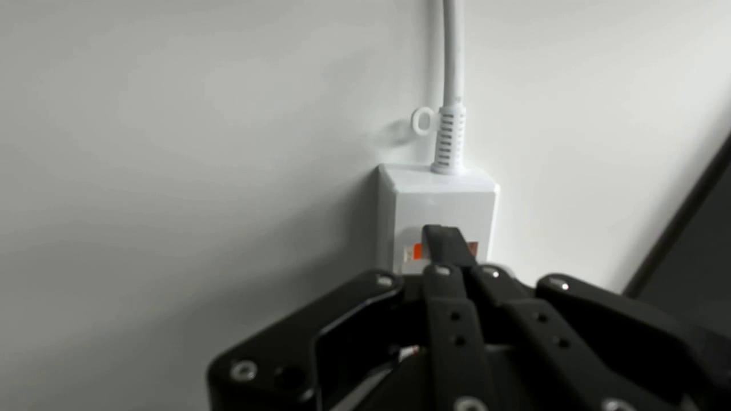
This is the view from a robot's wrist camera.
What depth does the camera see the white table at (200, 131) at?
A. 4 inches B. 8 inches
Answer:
B
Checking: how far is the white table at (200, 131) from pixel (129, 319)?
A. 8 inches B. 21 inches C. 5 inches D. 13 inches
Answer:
C
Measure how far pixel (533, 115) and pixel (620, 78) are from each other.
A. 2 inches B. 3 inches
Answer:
A
